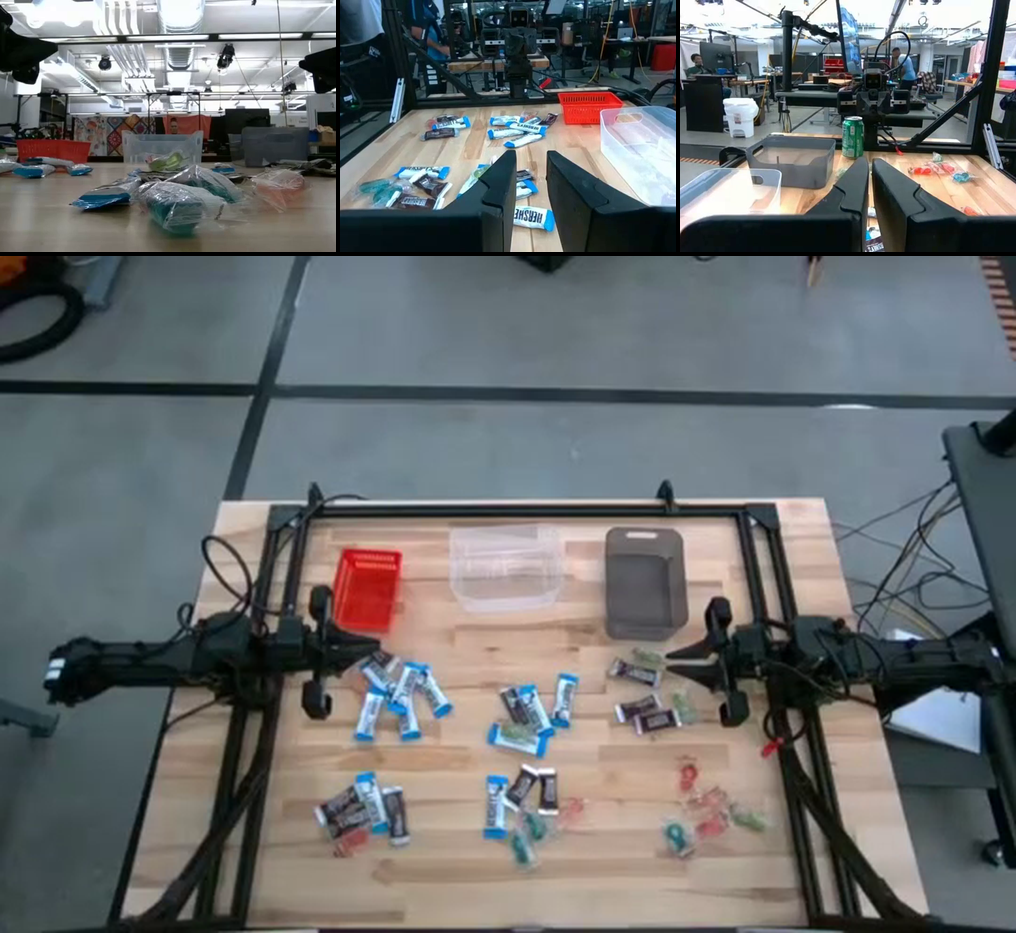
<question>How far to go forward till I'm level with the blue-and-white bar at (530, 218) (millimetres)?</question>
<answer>Around 135 mm.</answer>
